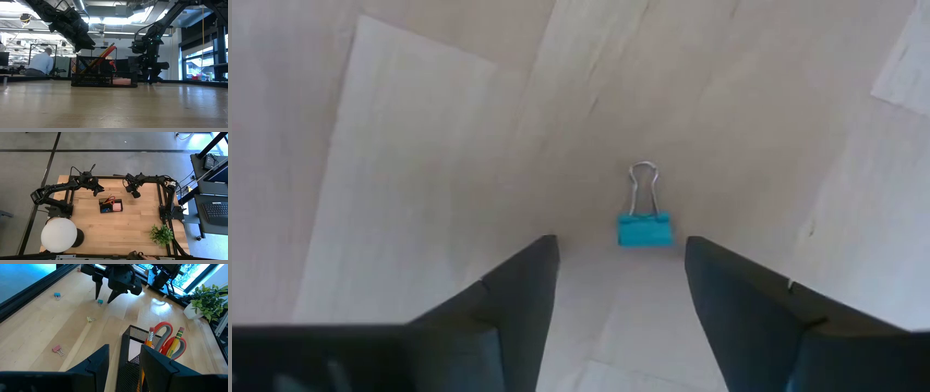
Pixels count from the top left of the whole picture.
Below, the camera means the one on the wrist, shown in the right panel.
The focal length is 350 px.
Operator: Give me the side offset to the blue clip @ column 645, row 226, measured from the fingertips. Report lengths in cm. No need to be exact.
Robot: right 1
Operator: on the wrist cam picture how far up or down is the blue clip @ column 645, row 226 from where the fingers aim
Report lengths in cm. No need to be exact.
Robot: up 1
